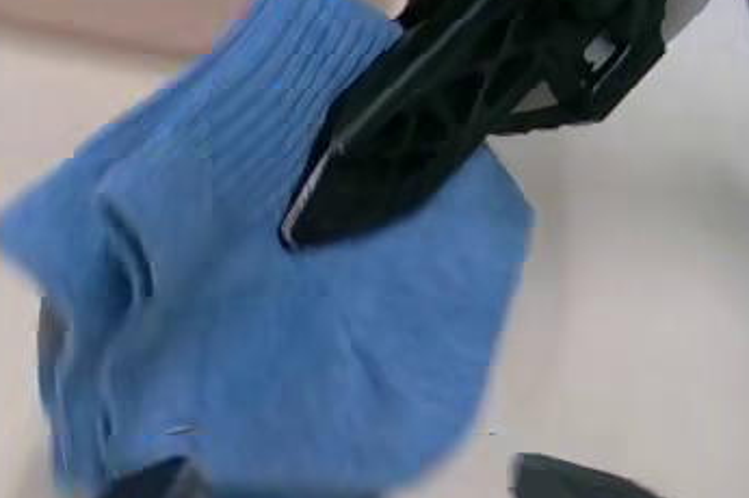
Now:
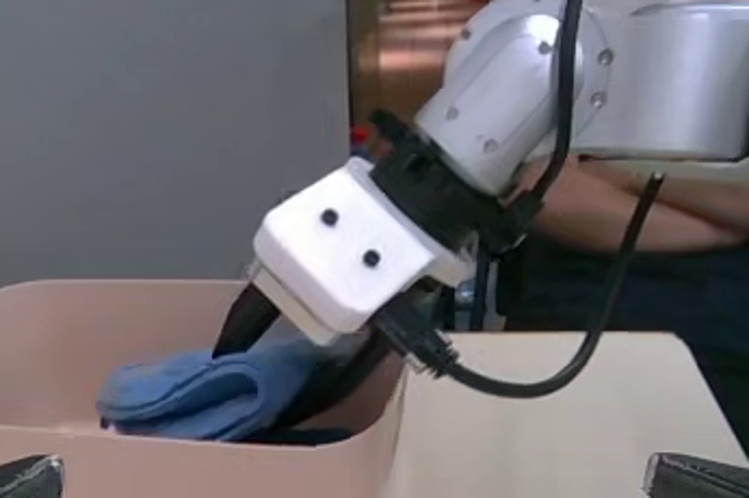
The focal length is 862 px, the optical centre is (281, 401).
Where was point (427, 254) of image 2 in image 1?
out of view
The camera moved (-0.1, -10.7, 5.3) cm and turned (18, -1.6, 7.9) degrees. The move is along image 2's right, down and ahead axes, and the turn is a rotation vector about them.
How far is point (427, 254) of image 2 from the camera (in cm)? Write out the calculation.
Same point in image 1: out of view, so can't triangulate
Estimated depth ≈ 28.9 cm
